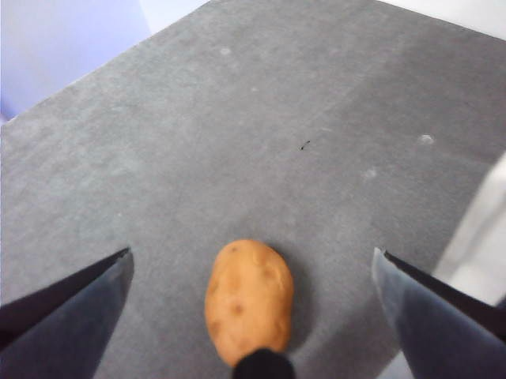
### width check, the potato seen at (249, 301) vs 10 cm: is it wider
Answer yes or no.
No.

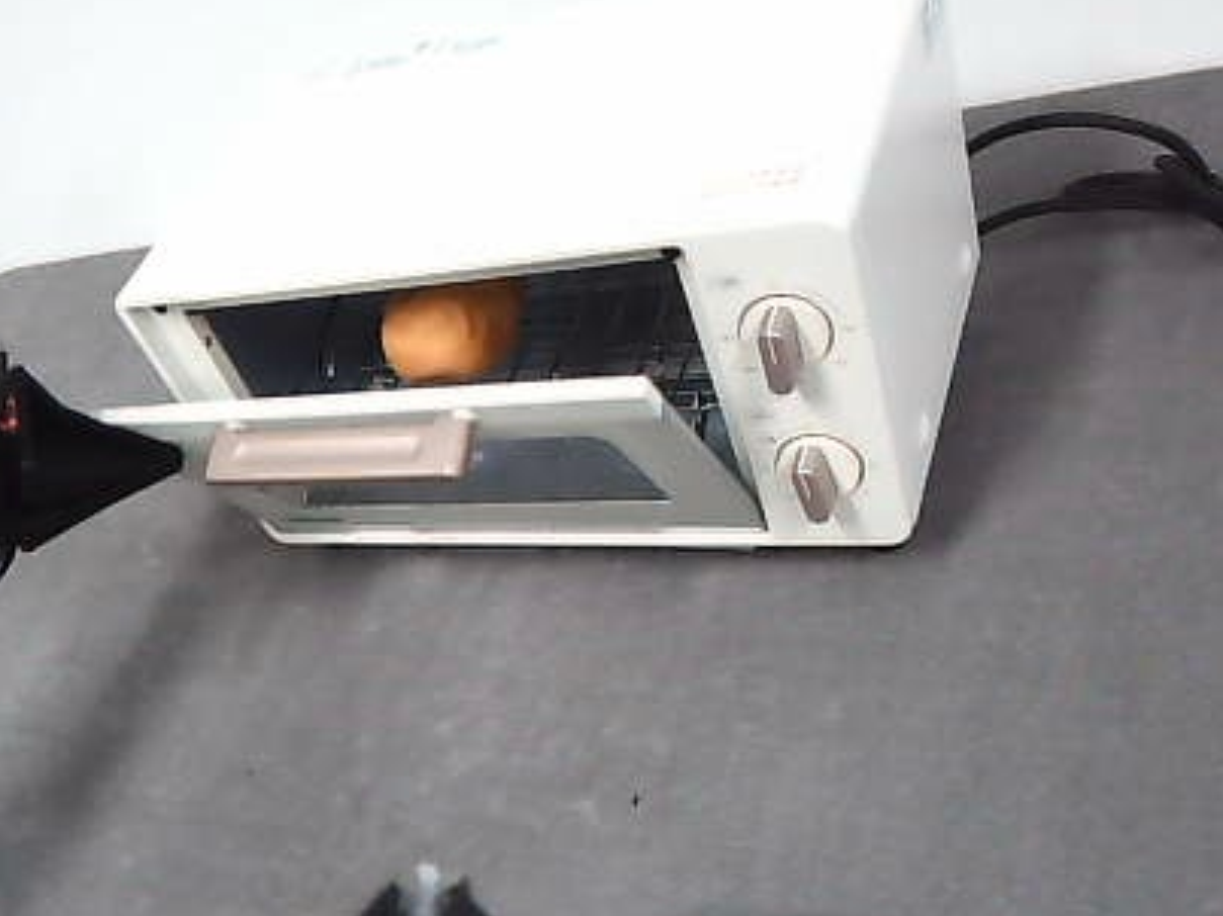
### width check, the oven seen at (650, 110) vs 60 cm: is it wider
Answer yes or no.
No.

